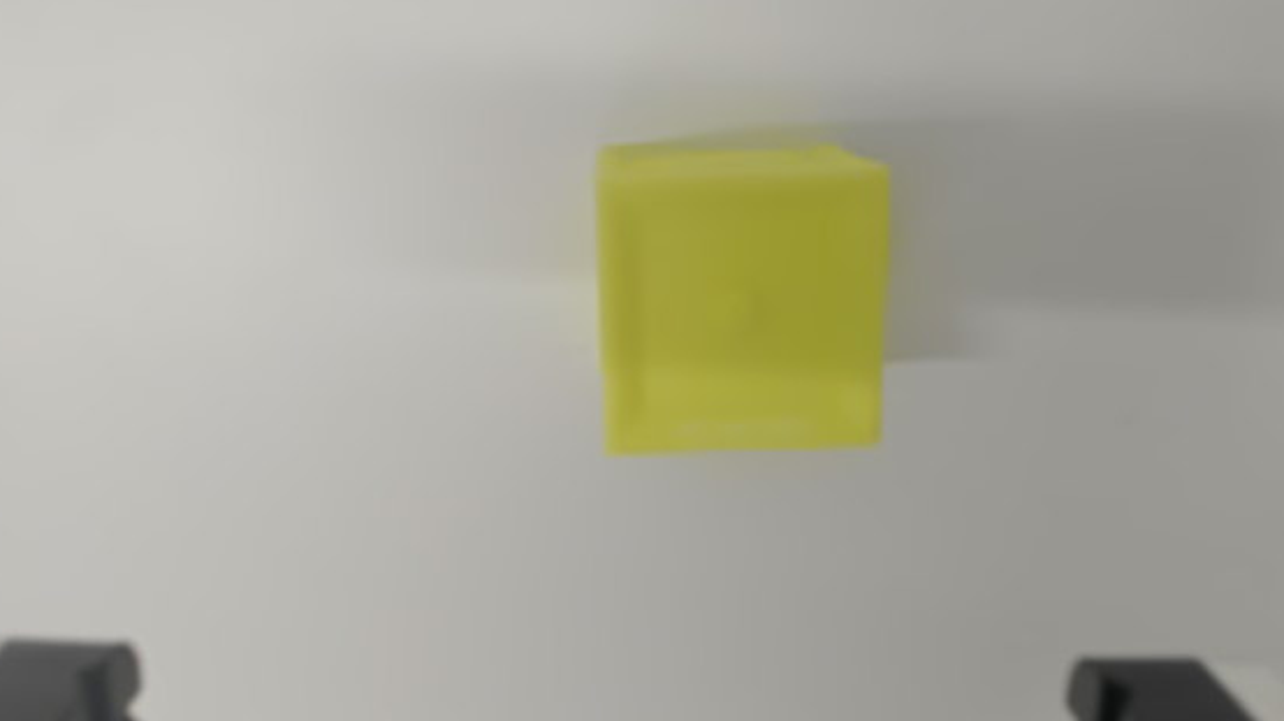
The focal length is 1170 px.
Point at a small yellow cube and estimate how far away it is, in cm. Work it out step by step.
Location: (742, 253)
Opposite edges: (601, 300), (884, 300)
Size in the image = 884 - 601 = 283 px
True size ≈ 5.4 cm
Depth = focal length * true size / size in the image = 1170 * 5.4 / 283 = 22.3 cm
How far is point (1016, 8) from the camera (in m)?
0.259
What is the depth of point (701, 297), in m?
0.222
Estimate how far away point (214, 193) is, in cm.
26.8
